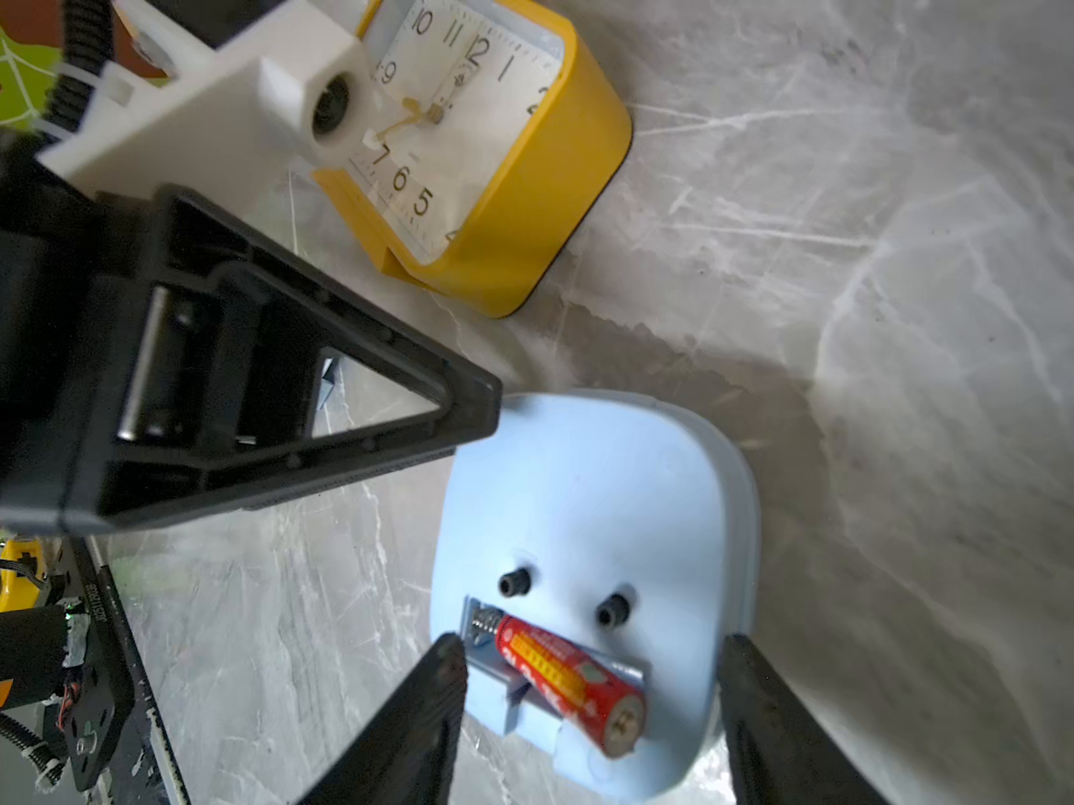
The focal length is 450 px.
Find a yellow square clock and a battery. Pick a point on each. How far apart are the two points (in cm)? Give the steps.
Yellow square clock: at (525, 180), depth ≈ 15.6 cm
Battery: at (574, 683), depth ≈ 10.2 cm
Gap across the image ≈ 13.1 cm
Depth gap = 15.6 - 10.2 = 5.4 cm
Straight-line distance = √(gap across the image² + depth gap²) = √(13.1² + 5.4²) = 14.2 cm
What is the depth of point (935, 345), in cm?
12.0
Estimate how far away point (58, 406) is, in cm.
8.3
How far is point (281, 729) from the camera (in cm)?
22.9
